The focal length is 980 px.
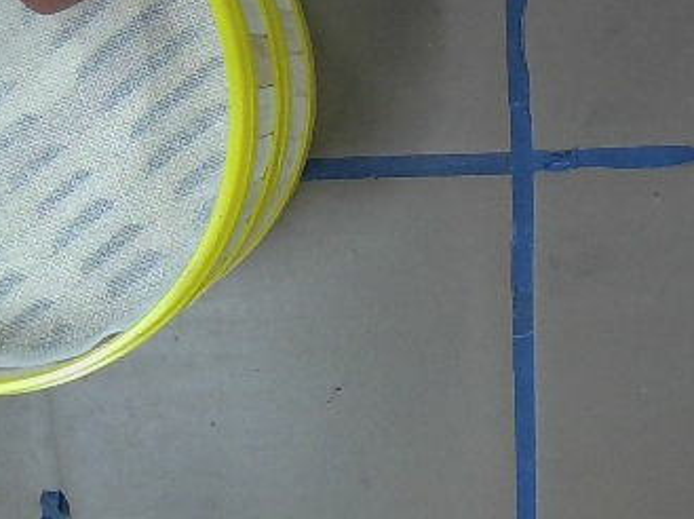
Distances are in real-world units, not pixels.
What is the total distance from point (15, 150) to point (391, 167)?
0.16m

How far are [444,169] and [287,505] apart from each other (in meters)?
0.19

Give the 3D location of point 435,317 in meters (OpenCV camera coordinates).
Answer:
(0.043, 0.028, 0.474)

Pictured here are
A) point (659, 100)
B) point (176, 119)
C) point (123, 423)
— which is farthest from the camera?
point (123, 423)

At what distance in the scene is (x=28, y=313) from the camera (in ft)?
1.33

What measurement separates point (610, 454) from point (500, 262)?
11.3 centimetres

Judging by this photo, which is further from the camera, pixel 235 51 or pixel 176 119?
pixel 176 119

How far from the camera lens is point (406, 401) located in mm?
485

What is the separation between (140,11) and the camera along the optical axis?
376 millimetres

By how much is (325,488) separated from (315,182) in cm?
15.7

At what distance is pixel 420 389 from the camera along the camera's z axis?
48.3cm

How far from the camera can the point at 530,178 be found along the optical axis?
17.85 inches

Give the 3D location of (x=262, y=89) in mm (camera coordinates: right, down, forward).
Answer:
(-30, -62, 372)

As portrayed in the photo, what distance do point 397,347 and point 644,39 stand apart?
18.4 cm

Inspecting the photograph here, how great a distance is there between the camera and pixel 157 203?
38.9 centimetres

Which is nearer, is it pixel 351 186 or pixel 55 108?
pixel 55 108

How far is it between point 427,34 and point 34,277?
196 mm

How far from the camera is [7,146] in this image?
394 mm

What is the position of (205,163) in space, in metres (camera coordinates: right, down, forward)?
(-0.052, -0.036, 0.383)

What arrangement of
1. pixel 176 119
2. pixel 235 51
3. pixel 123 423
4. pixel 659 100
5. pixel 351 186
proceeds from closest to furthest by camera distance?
1. pixel 235 51
2. pixel 176 119
3. pixel 659 100
4. pixel 351 186
5. pixel 123 423

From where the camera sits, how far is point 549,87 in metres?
0.44

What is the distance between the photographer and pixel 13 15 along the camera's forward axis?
38.3 centimetres
